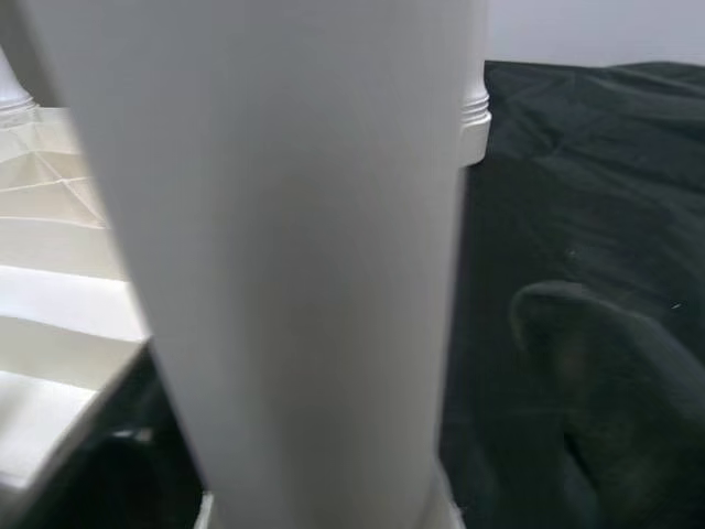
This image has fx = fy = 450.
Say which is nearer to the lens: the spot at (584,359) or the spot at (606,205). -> Going with the spot at (584,359).
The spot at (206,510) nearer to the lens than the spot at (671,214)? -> Yes
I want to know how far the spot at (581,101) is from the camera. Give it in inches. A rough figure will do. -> Depth: 14 inches.
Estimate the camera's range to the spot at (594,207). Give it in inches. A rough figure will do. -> It's 9 inches away.
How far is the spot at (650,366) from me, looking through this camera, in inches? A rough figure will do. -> About 2 inches.
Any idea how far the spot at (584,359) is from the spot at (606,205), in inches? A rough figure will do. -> 8 inches or so.
